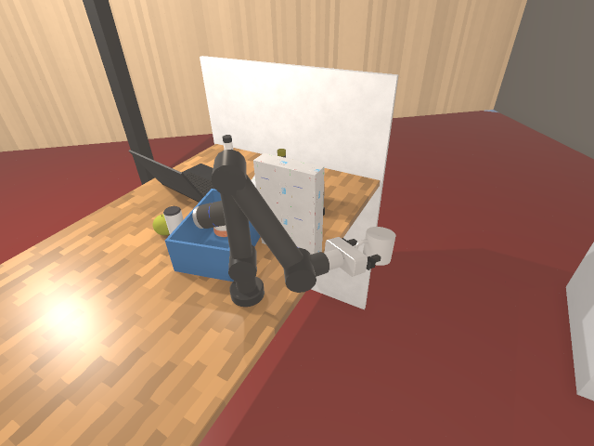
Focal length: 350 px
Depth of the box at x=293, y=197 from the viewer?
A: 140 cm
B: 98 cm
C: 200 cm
B
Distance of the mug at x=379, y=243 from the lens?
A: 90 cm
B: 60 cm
A
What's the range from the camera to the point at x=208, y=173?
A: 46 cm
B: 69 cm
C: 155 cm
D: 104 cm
C
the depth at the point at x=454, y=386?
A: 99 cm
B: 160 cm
B
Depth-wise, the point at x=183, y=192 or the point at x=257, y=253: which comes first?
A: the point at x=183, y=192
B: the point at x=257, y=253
B
